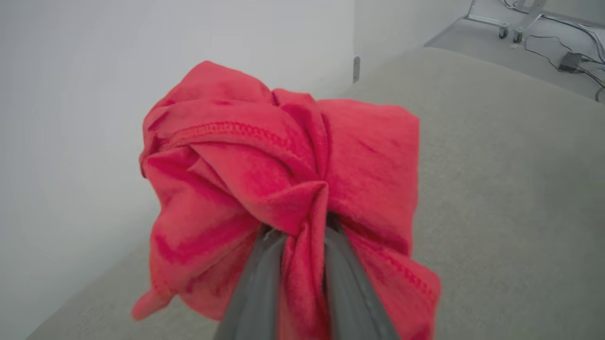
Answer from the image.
[INFO] nearer to lens (the spot at pixel column 271, row 12 / the wall at column 95, row 95): The wall at column 95, row 95.
[INFO] the spot at pixel column 98, row 251 vs the spot at pixel column 531, row 180 closest: The spot at pixel column 531, row 180.
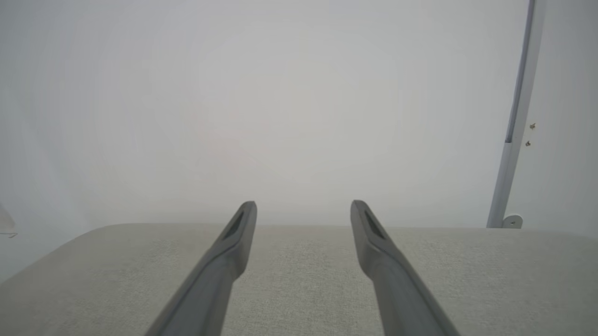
[INFO] nearer to lens (the spot at pixel column 270, row 110 / the spot at pixel column 184, row 246): The spot at pixel column 184, row 246.
